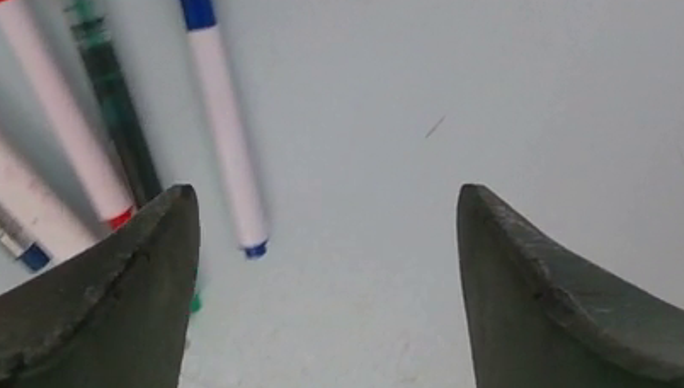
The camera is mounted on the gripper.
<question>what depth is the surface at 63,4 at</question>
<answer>19.0 cm</answer>
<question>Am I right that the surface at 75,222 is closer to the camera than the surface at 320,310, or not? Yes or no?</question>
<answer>yes</answer>
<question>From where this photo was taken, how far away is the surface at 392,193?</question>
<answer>23.4 cm</answer>
